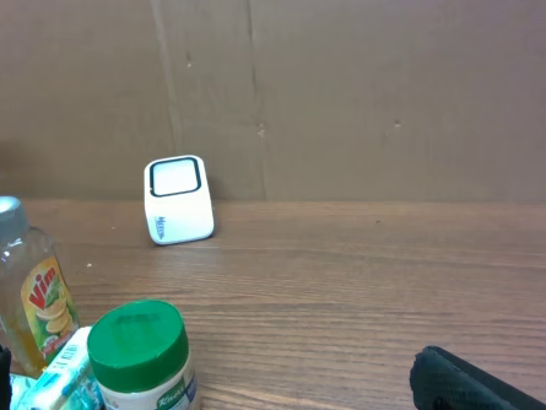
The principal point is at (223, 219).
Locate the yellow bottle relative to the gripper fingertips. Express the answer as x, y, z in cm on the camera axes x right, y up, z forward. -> (-15.4, -0.3, 20.8)
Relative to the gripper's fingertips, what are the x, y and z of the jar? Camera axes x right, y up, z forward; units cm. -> (-5.6, -4.5, 16.6)
